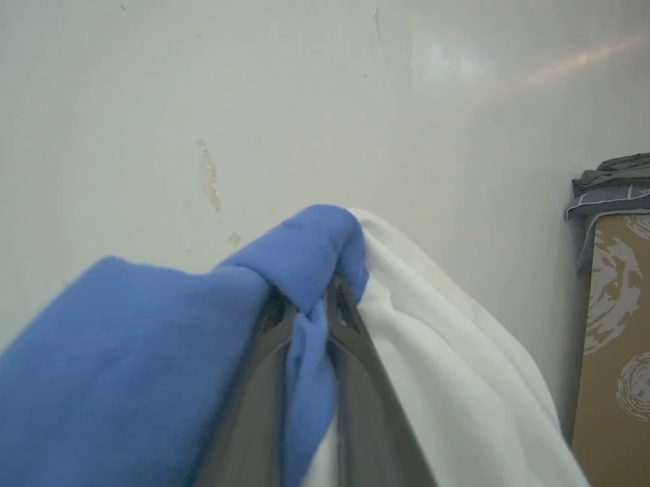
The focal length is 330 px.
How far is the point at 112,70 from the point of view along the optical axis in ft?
1.142

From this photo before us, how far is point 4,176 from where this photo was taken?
1.006 feet

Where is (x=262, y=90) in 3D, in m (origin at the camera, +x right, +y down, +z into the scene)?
(-0.081, -0.197, 0.433)

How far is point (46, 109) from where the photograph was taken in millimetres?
321

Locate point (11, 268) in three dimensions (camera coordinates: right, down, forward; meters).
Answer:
(-0.304, 0.024, 0.308)

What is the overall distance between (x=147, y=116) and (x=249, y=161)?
0.403 feet

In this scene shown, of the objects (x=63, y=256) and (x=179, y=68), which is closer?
(x=63, y=256)

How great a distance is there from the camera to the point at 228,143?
1.359ft

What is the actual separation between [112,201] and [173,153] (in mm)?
85

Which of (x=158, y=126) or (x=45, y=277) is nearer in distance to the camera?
(x=45, y=277)

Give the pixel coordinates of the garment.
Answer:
(113,366)

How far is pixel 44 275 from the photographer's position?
32.2cm

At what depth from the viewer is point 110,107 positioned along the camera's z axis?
0.348m

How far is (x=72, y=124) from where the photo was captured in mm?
332

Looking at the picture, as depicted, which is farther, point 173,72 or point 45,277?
point 173,72

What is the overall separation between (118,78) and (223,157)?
133mm

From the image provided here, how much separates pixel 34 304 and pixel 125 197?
0.138 meters

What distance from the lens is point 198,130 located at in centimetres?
39.5
